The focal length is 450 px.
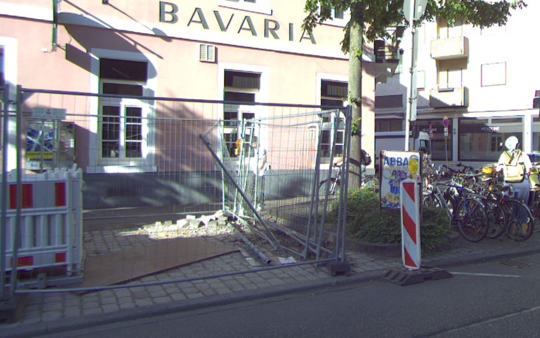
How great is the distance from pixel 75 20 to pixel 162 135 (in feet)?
10.3

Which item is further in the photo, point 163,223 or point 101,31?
point 101,31

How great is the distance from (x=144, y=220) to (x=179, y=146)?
3005 millimetres

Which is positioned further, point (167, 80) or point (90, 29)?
point (167, 80)

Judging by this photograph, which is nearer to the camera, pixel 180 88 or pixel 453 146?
pixel 180 88

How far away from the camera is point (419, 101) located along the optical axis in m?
28.5

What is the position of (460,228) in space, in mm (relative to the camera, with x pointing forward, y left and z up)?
(7534, -3285, -995)

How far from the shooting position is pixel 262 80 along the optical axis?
12797mm

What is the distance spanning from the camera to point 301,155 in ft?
43.7

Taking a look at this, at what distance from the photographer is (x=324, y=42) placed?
13549 millimetres

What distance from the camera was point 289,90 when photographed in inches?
515

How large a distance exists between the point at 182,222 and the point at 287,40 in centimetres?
679

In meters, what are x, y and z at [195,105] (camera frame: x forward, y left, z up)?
(12.04, 1.90, 1.58)

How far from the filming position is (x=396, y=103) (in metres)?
29.7

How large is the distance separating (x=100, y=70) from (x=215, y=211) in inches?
187

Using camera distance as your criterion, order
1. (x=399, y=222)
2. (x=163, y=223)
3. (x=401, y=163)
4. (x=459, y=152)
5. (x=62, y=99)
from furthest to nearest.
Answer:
(x=459, y=152) → (x=62, y=99) → (x=163, y=223) → (x=401, y=163) → (x=399, y=222)

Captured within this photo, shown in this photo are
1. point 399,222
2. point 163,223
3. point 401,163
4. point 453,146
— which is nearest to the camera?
point 399,222

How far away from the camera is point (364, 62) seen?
556 inches

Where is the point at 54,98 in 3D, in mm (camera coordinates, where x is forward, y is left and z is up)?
(10800, 4785, 1534)

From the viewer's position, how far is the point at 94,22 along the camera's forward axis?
1098 cm

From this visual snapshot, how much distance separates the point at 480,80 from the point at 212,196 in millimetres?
20424

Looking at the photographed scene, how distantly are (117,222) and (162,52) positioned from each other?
4602 millimetres

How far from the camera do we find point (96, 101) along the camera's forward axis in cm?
1128
